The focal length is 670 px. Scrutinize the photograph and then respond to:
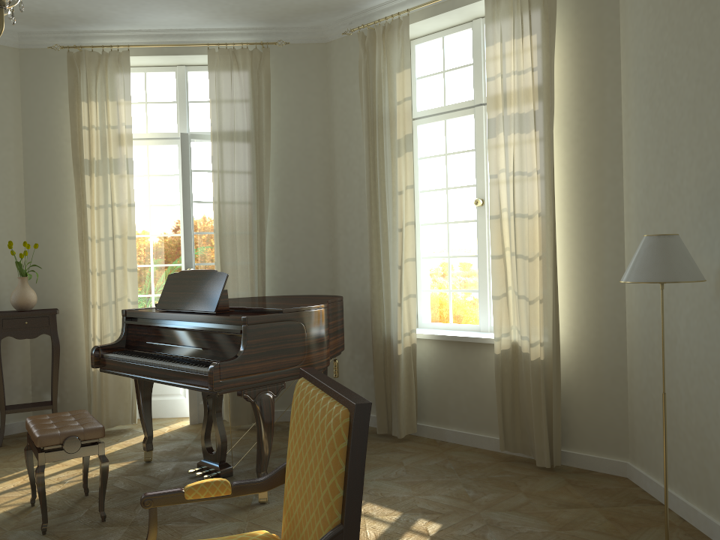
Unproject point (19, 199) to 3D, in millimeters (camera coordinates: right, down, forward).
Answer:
(-3099, -645, 6010)

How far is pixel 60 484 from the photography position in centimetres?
450

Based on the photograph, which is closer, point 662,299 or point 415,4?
point 662,299

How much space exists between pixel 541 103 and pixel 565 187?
59cm

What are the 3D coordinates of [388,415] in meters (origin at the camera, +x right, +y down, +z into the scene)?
(0.24, 1.22, 5.58)

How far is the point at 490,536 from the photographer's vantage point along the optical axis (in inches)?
138

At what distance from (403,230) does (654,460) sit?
2396 millimetres

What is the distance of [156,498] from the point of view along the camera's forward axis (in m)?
2.22

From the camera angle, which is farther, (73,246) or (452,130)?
(73,246)

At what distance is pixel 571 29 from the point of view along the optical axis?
4560 millimetres

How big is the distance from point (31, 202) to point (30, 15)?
1611mm

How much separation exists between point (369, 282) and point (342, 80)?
189cm

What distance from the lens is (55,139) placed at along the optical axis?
605 centimetres

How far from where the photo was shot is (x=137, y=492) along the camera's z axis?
14.1 ft

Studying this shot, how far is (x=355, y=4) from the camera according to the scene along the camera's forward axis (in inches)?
219

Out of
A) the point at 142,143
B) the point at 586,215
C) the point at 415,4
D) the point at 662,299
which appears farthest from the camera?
the point at 142,143

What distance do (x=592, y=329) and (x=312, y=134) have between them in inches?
121

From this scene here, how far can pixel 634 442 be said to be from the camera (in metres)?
4.29

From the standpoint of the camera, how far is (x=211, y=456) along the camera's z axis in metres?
4.62

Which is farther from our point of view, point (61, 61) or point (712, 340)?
point (61, 61)

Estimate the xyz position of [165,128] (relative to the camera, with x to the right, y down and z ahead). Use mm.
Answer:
(-1880, -1366, 6408)

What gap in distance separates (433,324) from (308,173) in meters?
1.80

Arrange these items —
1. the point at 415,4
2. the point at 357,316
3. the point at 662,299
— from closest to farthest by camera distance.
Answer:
the point at 662,299 → the point at 415,4 → the point at 357,316
